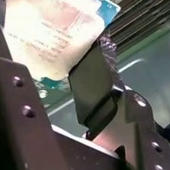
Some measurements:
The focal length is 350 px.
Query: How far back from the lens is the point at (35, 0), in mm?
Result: ~136 millimeters
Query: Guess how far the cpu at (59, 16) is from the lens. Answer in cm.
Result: ~14.3 centimeters
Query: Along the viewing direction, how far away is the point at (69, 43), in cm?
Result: ~15.0 centimeters
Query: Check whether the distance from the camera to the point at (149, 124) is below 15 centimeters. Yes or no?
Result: Yes
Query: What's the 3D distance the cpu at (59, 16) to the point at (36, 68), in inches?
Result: ~1.1 inches
